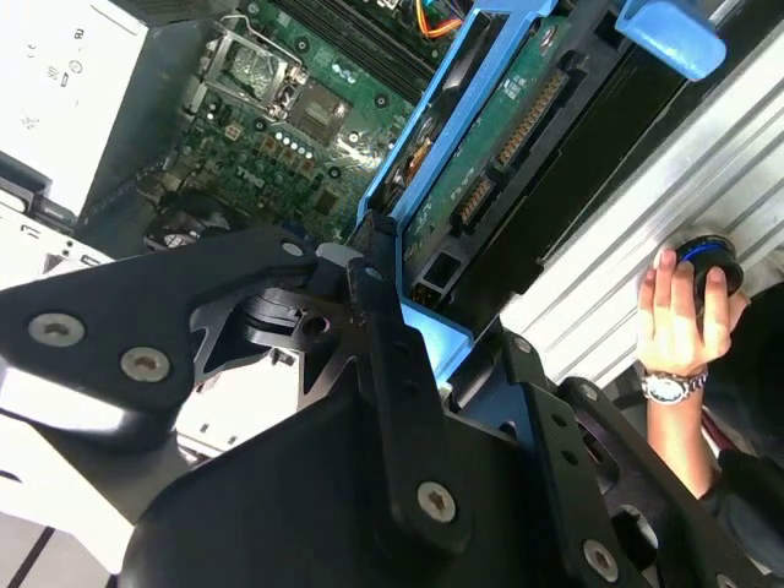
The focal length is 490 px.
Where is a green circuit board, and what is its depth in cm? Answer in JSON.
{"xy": [461, 180], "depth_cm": 12.6}
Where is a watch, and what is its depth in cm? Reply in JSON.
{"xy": [665, 388], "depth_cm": 54.4}
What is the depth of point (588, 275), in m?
0.511
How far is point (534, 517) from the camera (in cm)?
7.6
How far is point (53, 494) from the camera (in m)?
0.063
